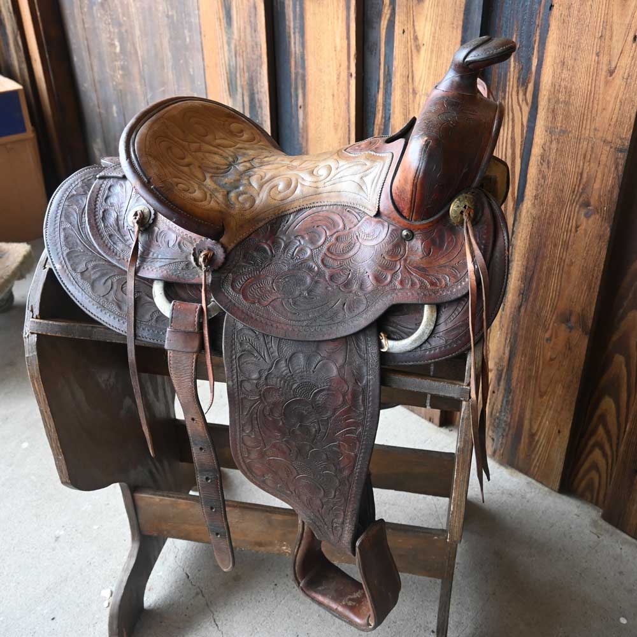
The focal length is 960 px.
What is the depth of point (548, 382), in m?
1.950
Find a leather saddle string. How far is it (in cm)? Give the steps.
Location: (471, 334)
Edge pixels: (469, 212), (481, 495)
Apparent size = sqrt((481 - 469)^2 + (495 - 212)^2) = 283 px
Physical size ≈ 39.7 cm
Depth = focal length * physical size / apparent size = 960 * 39.7 / 283 = 134.7 cm
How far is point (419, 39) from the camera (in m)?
1.867
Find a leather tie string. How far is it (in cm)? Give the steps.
Location: (473, 381)
Edge pixels: (468, 208), (483, 499)
Apparent size = sqrt((483 - 468)^2 + (499 - 208)^2) = 291 px
Physical size ≈ 41.3 cm
Depth = focal length * physical size / apparent size = 960 * 41.3 / 291 = 136.2 cm
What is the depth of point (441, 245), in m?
1.393
